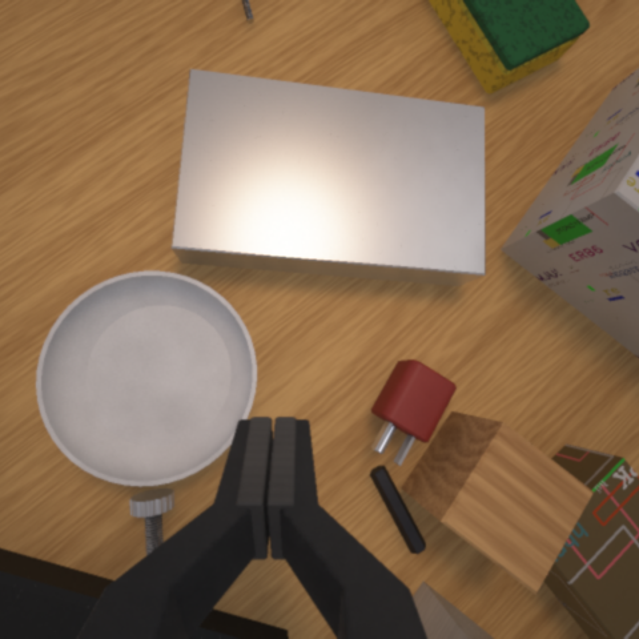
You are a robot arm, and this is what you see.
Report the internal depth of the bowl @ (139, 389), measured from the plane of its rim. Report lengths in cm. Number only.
2
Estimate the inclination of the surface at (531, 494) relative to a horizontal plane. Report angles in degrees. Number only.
0
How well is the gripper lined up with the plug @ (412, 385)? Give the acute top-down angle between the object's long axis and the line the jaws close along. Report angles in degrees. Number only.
58
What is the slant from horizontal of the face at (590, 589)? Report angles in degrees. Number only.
0
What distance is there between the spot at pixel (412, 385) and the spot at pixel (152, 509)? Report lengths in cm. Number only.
13
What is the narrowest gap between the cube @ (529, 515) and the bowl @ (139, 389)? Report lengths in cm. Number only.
9
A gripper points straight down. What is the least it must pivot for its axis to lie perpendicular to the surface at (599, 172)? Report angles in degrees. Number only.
90
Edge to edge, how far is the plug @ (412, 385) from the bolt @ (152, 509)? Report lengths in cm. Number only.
9
